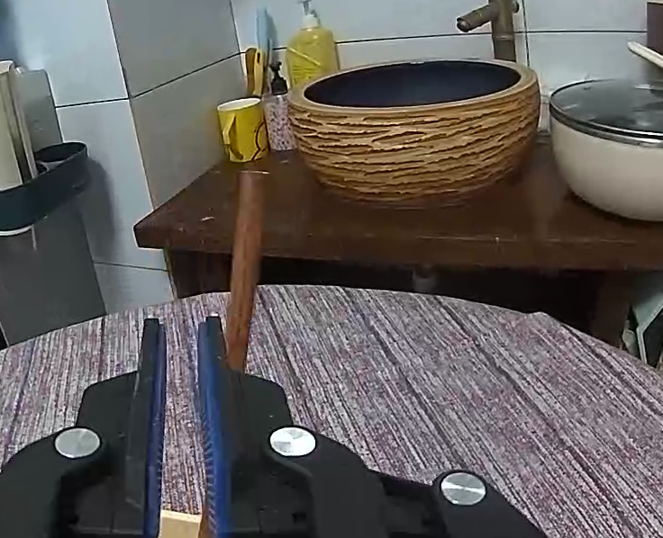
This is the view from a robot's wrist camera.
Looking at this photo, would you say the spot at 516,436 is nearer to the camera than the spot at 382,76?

Yes

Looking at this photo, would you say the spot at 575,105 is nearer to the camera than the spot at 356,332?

No

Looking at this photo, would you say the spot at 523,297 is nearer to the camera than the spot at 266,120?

Yes

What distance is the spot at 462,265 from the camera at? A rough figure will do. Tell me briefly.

I'd estimate 66 centimetres.

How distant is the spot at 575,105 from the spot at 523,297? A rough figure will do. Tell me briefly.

Straight line: 25 centimetres.

